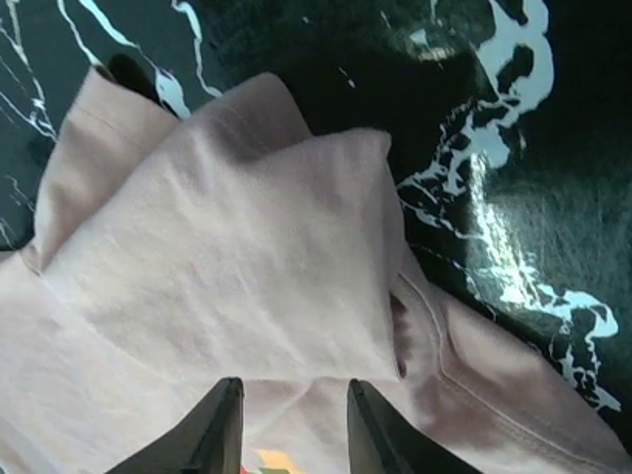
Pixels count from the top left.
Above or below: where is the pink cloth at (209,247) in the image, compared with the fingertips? In the image, the pink cloth at (209,247) is above the fingertips.
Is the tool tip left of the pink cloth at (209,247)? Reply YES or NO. NO
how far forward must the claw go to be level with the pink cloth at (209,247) 40 millimeters from the fingertips.
